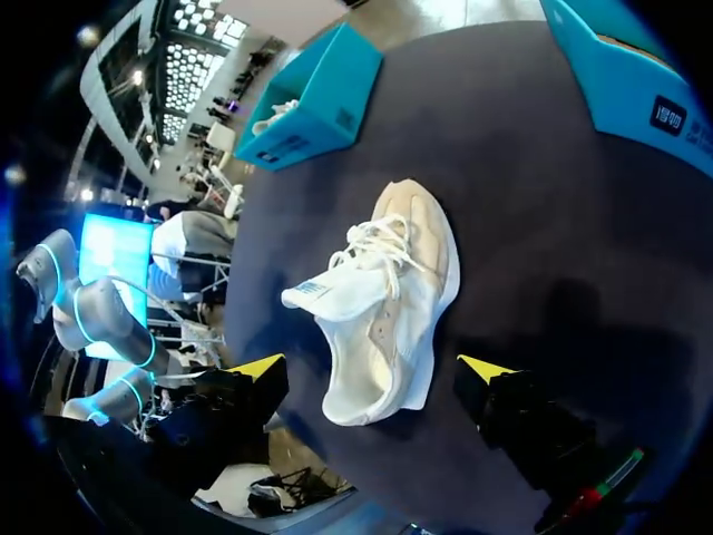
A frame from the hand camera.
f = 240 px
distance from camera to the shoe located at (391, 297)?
0.197 m

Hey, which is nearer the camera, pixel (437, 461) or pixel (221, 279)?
pixel (437, 461)

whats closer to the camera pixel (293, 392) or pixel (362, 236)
pixel (362, 236)

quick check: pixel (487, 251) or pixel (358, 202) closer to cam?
pixel (487, 251)

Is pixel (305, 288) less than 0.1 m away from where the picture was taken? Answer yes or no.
no

